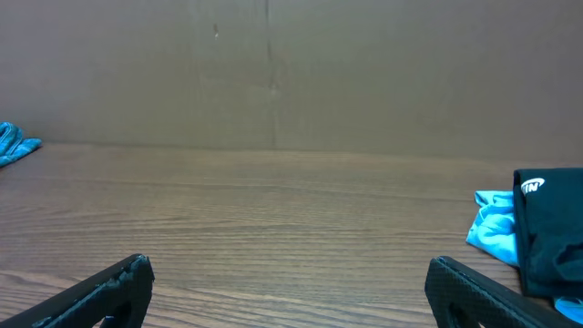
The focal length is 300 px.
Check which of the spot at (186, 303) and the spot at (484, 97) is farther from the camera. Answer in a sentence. The spot at (484, 97) is further away.
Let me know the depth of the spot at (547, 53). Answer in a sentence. The depth is 496 millimeters.
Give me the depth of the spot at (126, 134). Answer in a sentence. It's roughly 686 millimeters from the lens.
